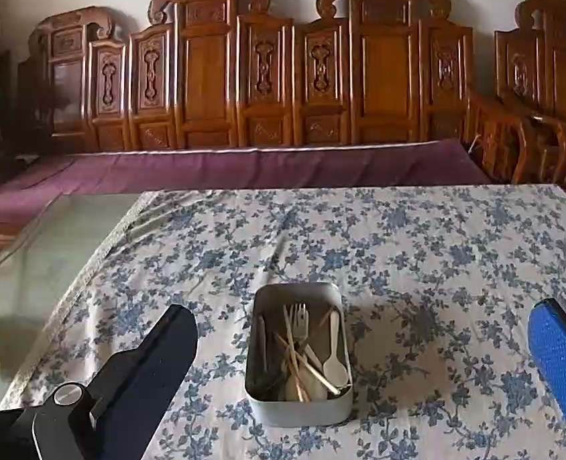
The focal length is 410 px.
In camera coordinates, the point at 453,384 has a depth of forty-seven centimetres.
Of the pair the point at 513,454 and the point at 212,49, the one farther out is the point at 212,49.
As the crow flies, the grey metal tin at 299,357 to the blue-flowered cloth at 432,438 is nineteen centimetres.
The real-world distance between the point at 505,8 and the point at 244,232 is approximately one hundred thirty-eight centimetres.
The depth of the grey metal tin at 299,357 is fifty-one centimetres.
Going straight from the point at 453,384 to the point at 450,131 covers one hundred twenty-four centimetres.
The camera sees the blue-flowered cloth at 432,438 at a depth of forty-one centimetres.
